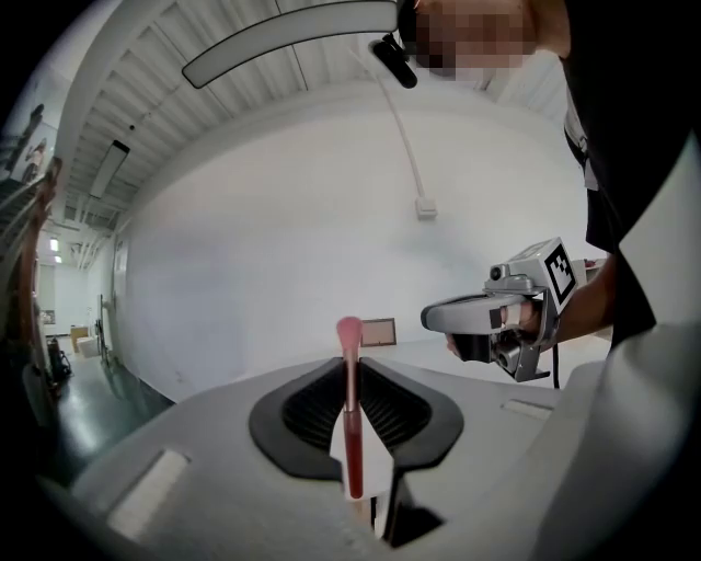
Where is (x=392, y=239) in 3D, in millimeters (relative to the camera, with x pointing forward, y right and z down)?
(743, 192, -180)

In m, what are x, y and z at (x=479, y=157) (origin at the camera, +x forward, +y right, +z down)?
(0.739, 0.800, -0.758)

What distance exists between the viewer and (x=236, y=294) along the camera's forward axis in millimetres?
814

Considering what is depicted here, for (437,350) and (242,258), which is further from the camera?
(242,258)

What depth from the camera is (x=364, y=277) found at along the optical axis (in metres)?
0.740

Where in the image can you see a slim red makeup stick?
(353, 437)

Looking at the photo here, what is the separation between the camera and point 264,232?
82.4cm

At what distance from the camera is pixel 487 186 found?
717 mm

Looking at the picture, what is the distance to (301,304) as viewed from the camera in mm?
762

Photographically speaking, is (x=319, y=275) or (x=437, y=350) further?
(x=319, y=275)

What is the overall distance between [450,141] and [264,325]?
5.035 ft

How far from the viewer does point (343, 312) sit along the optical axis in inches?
28.89

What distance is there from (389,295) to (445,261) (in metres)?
0.308

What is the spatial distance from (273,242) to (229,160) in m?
0.888

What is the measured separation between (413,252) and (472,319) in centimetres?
63.2

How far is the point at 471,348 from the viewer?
17.4 centimetres

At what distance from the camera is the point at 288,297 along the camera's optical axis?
773mm
